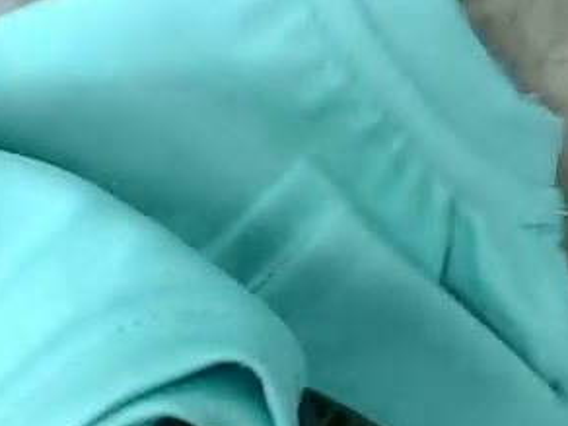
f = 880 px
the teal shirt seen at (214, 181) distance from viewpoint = 6.5 inches
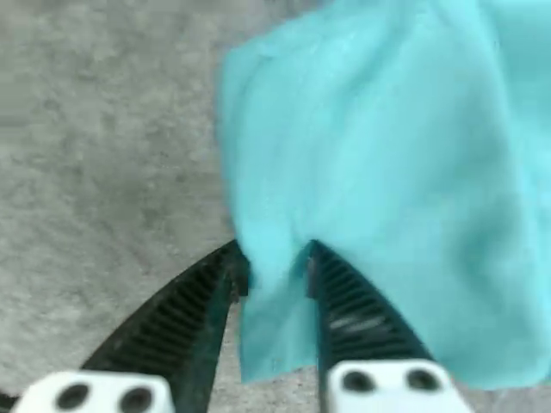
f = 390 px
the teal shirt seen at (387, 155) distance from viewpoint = 4.4 inches
